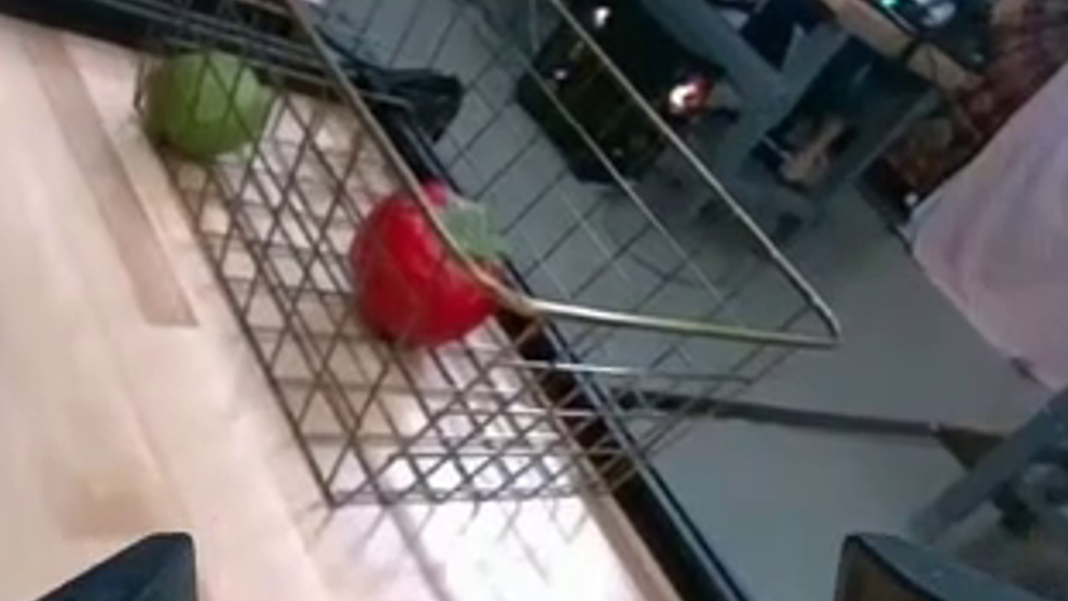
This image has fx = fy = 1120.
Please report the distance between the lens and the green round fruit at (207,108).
It's 500 millimeters away.
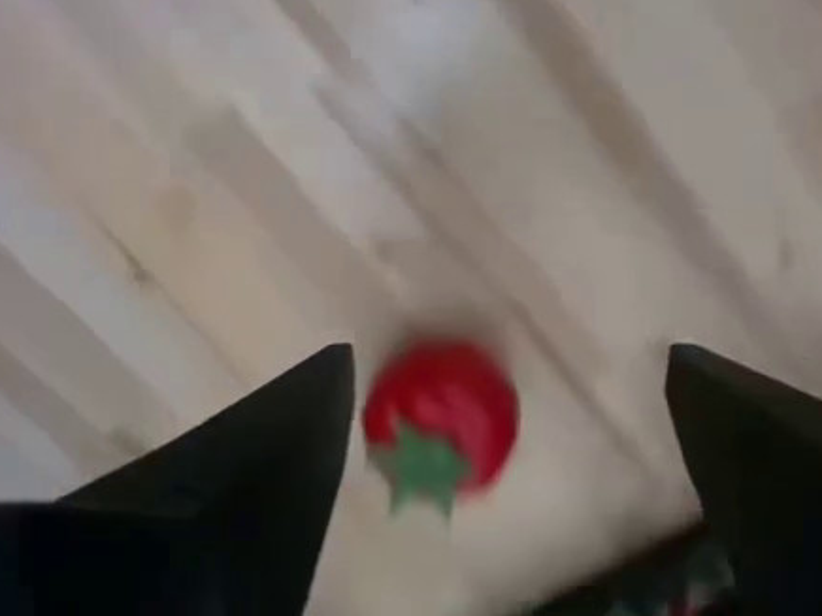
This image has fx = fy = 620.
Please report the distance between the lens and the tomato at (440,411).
It's 241 millimeters away.
